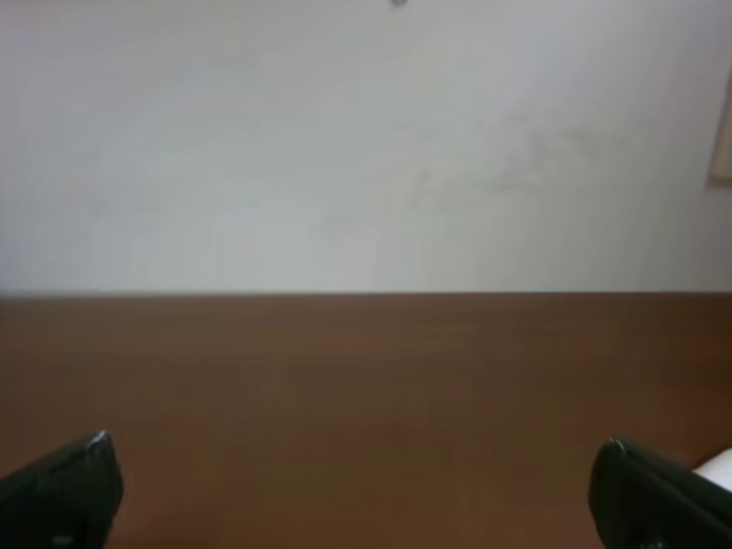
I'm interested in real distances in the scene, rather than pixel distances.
Pixel x=667, y=144 lies at a distance from pixel x=526, y=174 of about 15.2 cm.
Pixel x=504, y=150 lies at a distance from pixel x=631, y=468 of about 53.1 cm.
Pixel x=712, y=68 lies at a distance from pixel x=204, y=382 of about 60.3 cm.
The depth of pixel x=301, y=139 is 58.4 cm.
